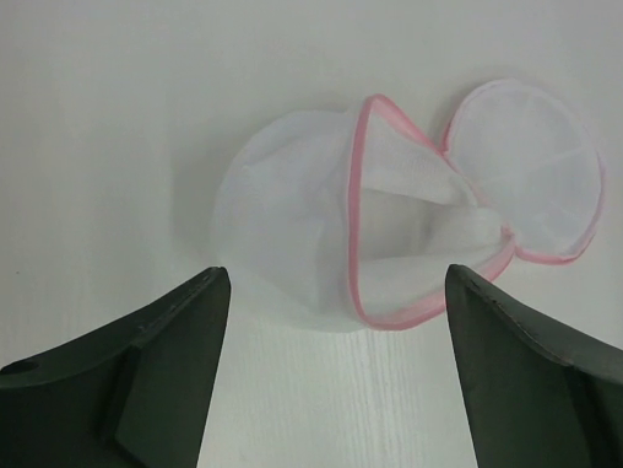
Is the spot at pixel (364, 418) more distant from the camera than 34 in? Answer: No
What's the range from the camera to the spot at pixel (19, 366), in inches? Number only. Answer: 3.0
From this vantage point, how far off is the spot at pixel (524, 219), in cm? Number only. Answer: 40.0
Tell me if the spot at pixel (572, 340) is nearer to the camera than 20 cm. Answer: Yes
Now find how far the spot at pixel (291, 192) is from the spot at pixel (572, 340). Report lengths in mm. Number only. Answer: 263
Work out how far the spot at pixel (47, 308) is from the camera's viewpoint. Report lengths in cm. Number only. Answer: 30.2
